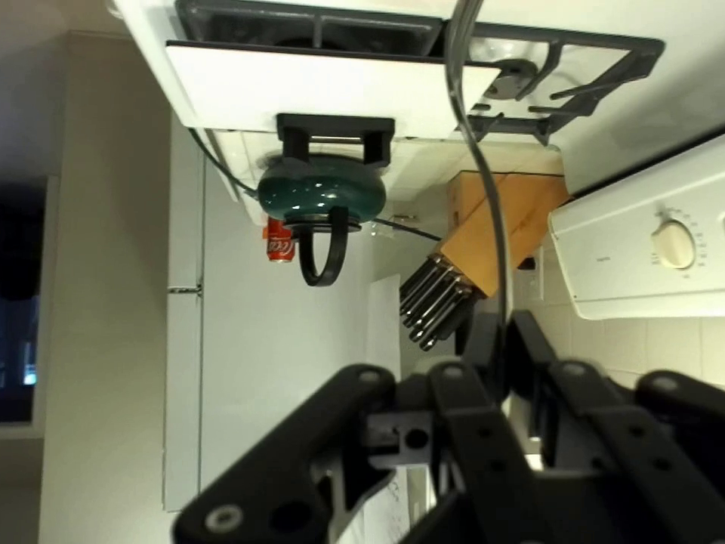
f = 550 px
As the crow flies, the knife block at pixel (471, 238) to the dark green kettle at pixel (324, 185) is 26.8 cm.
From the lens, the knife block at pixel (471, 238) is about 93.7 cm away.
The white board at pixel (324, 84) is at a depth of 55.6 cm.
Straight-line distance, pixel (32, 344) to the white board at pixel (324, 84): 518.4 cm.
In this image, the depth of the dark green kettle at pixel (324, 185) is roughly 85.6 cm.
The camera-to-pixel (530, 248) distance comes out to 94.8 cm.
